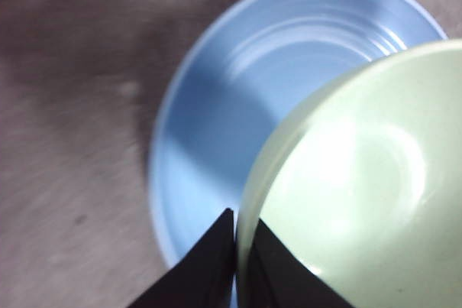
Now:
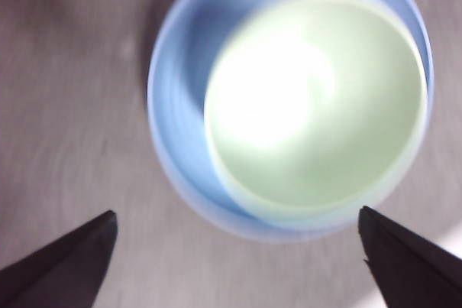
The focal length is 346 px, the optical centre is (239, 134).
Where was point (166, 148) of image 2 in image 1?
[167, 217]
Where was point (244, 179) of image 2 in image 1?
hidden
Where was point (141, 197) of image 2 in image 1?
[122, 278]
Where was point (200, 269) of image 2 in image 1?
out of view
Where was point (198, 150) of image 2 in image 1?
[203, 219]
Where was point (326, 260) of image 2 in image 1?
out of view
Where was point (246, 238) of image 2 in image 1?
out of view
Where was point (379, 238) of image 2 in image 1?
on the gripper
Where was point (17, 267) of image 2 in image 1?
on the gripper
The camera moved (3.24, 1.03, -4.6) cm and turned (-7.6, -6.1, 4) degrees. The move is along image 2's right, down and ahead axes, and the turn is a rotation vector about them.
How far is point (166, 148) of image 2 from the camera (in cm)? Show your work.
In image 1: (167, 217)
Lens distortion: small
Corrected for the turn = (167, 217) rotated by (7.6, 6.1, -4) degrees = (210, 172)
Parallax in x = 210 - 166 = 44 px
Pixels from centre = 210 - 239 = -29 px
Depth = (focal length × move right - pixels from centre × move ahead) / parallax = (346 × 3.24 - (-29) × (-4.6)) / 44 = (1121.04 - 133.4) / 44 = 987.64 / 44 = 22.4 cm
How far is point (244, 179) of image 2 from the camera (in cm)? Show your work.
In image 1: hidden, so can't triangulate
Depth ≈ 20.9 cm
